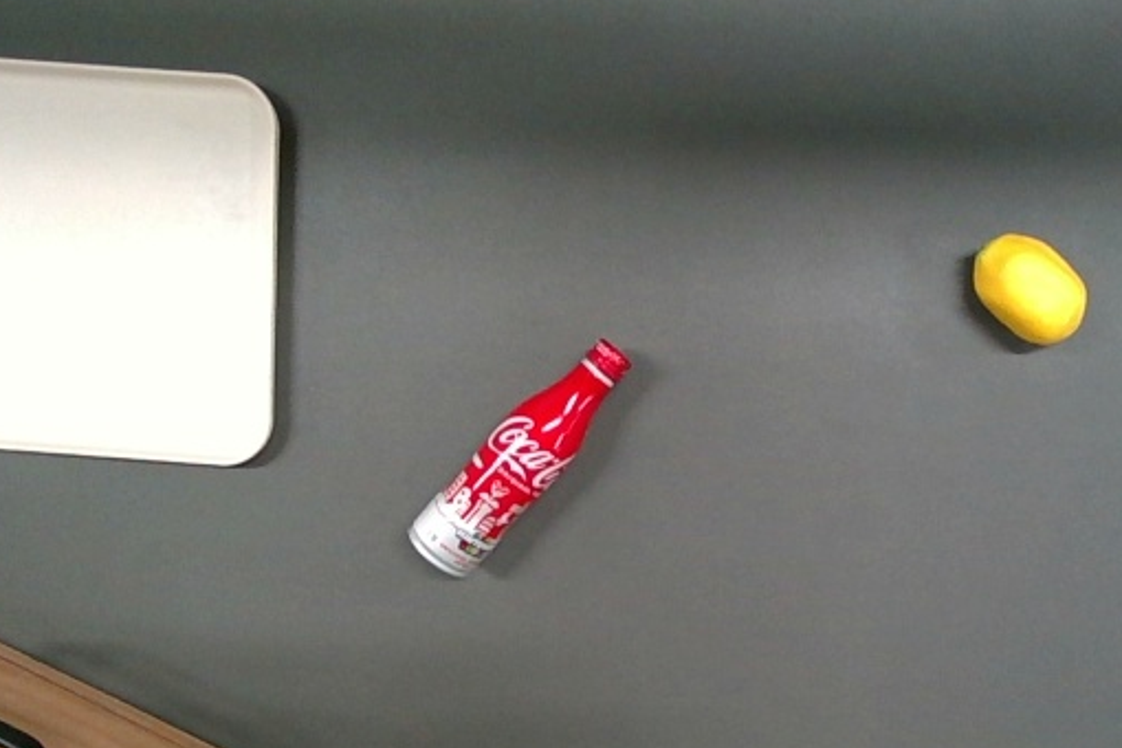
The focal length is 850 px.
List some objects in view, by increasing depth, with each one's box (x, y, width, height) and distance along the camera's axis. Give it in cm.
- yellow lemon: [972, 233, 115, 112]; 55.0 cm
- red coca-cola bottle: [409, 339, 222, 237]; 56.5 cm

